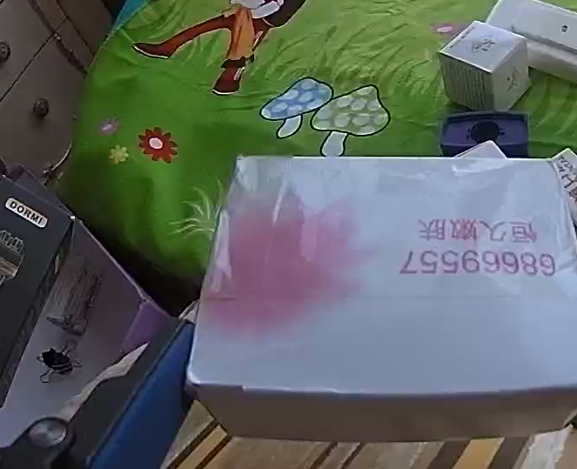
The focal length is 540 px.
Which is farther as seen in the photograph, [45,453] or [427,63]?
[427,63]

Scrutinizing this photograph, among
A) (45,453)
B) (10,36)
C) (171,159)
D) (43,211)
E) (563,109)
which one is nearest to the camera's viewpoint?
(45,453)

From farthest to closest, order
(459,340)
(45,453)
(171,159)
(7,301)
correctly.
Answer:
(171,159) > (7,301) > (459,340) > (45,453)

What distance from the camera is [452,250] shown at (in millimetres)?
111

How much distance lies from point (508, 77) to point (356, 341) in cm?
24.6

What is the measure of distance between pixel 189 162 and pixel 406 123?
0.540 ft

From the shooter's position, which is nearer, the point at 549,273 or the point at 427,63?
the point at 549,273

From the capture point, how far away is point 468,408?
97 millimetres

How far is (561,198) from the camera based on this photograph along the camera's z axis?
11.4 centimetres

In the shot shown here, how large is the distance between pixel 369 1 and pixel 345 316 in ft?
1.313

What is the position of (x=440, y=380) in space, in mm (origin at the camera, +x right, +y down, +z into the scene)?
(28, 28, 95)

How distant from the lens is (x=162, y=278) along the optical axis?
0.368 metres

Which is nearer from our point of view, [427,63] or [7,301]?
[7,301]

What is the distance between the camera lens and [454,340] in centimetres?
10.0

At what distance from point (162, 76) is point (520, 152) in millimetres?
307

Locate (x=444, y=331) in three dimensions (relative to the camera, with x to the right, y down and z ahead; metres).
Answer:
(0.030, 0.019, 0.101)

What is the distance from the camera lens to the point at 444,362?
0.097 meters

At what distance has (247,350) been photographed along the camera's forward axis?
106 mm

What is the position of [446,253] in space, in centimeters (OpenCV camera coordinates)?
(3.4, 0.4, 11.1)

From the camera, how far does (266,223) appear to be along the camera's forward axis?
0.405ft

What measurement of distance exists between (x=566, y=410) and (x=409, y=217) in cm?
5.5

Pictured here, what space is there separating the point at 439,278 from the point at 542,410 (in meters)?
0.036

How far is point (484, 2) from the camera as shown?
1.234 feet
